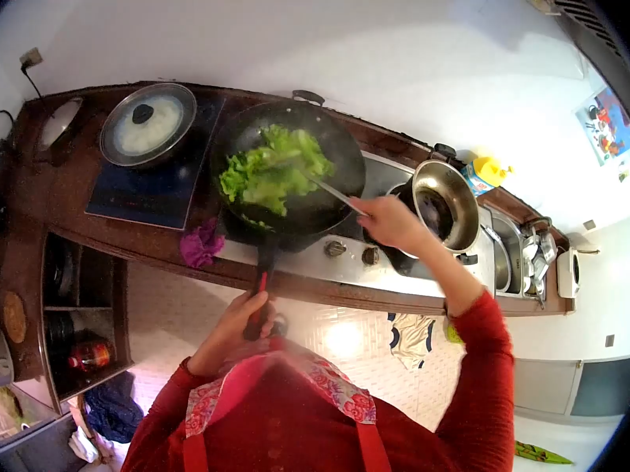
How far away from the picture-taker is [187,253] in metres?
0.522

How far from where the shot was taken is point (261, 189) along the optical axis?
1.745ft

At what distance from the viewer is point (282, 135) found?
0.569 m

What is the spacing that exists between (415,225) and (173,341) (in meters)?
1.372

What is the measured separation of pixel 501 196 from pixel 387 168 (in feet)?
2.352

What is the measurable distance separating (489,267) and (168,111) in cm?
116.9

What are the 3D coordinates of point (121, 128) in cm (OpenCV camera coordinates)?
(-47.4, -27.2, 41.5)

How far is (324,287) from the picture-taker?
0.632m

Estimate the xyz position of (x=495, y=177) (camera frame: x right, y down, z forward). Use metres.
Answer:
(0.633, -0.201, 0.657)

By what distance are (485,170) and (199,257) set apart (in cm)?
89.6

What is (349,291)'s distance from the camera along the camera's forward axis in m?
0.649

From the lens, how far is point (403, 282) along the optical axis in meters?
0.660

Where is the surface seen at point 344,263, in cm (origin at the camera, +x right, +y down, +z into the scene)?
(7.6, 7.1, 62.9)

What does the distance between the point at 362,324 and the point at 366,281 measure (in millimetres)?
870

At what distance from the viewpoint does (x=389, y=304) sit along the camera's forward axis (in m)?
0.674

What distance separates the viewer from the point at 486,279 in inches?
29.81

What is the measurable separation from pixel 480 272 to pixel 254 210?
0.829 metres

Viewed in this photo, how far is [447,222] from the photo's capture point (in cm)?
68.5
